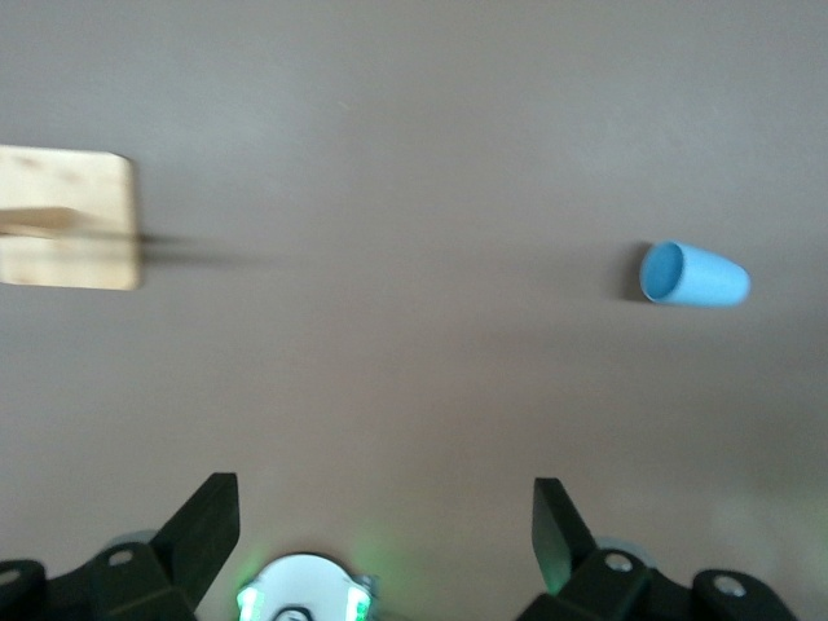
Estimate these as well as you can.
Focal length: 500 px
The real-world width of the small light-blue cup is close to 6.9 cm.
